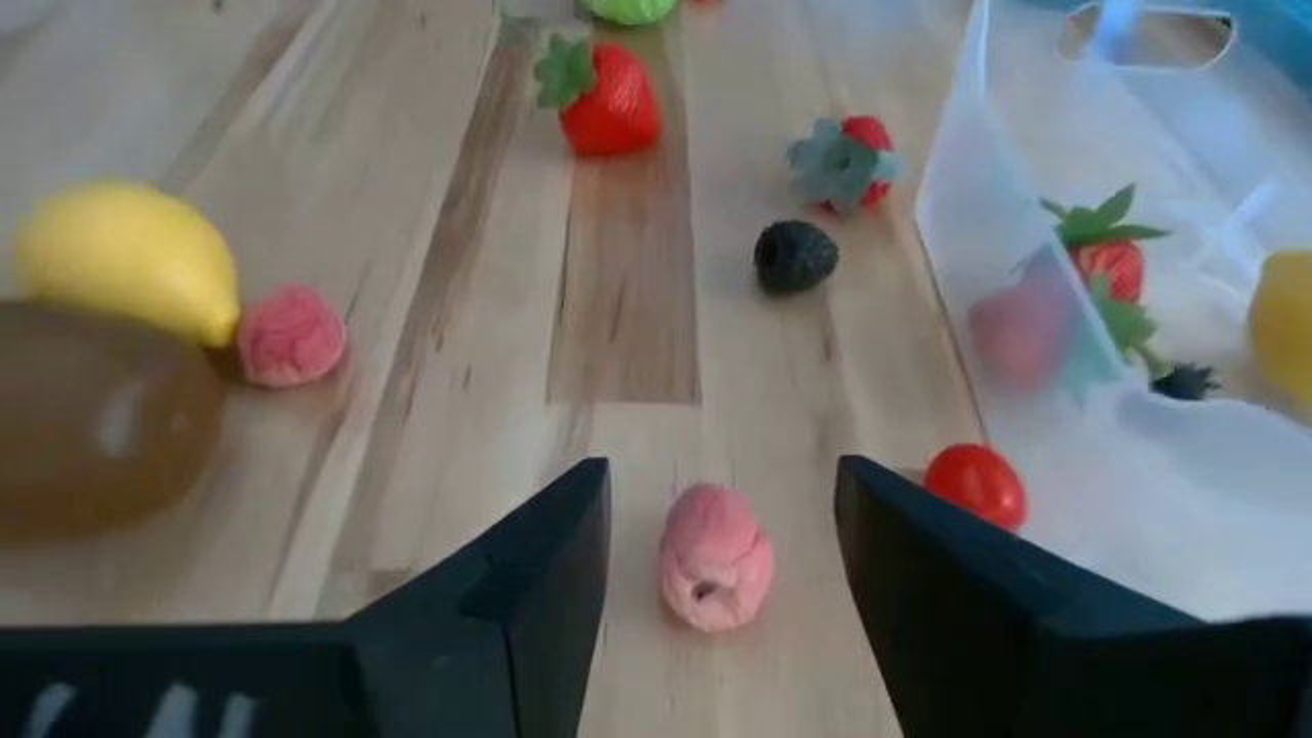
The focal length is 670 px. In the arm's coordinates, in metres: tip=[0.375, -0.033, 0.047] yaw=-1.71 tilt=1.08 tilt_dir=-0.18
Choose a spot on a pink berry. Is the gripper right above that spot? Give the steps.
Pink berry: at (714, 554)
Going straight down, the gripper lands at: (705, 574)
Gap right in the picture ≈ 0.003 m
Gap up in the picture ≈ 0.003 m
Picture right, in the arm's axes = (cos(yaw), sin(yaw)) = (cos(-1.71), sin(-1.71)) = (-0.139, -0.990)
Picture up, in the arm's axes = (-sin(yaw), cos(yaw)) = (0.990, -0.139)
Move = gap right × picture right + gap up × picture up = 0.003 × (-0.139, -0.990) + 0.003 × (0.990, -0.139) = (0.003, -0.003) m
Target = tip + move = (0.375, -0.033) + (0.003, -0.003) = (0.378, -0.036) m
Length of the move = √(0.003² + (-0.003)²) = 0.004 m
Lined up (within 0.02 m)? 0.004 < 0.02, so yes
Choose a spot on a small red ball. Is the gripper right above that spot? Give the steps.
Small red ball: at (974, 486)
Going straight down, the gripper lands at: (705, 574)
Gap right in the picture ≈ 0.066 m
Gap up in the picture ≈ 0.025 m
Picture right, in the arm's axes = (cos(yaw), sin(yaw)) = (cos(-1.71), sin(-1.71)) = (-0.139, -0.990)
Picture up, in the arm's axes = (-sin(yaw), cos(yaw)) = (0.990, -0.139)
Move = gap right × picture right + gap up × picture up = 0.066 × (-0.139, -0.990) + 0.025 × (0.990, -0.139) = (0.016, -0.069) m
Target = tip + move = (0.375, -0.033) + (0.016, -0.069) = (0.391, -0.102) m
Length of the move = √(0.016² + (-0.069)²) = 0.071 m
Lined up (within 0.02 m)? 0.071 ≥ 0.02, so no
